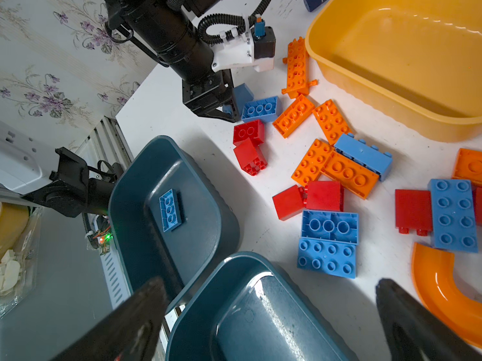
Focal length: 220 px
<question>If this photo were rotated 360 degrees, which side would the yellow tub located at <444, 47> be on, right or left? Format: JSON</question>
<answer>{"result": "right"}</answer>
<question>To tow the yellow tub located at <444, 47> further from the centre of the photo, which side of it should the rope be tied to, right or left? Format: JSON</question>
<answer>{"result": "right"}</answer>
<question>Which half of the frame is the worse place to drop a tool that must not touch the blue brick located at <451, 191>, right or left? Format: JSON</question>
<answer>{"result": "right"}</answer>
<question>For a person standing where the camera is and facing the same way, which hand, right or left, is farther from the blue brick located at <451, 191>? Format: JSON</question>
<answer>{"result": "left"}</answer>
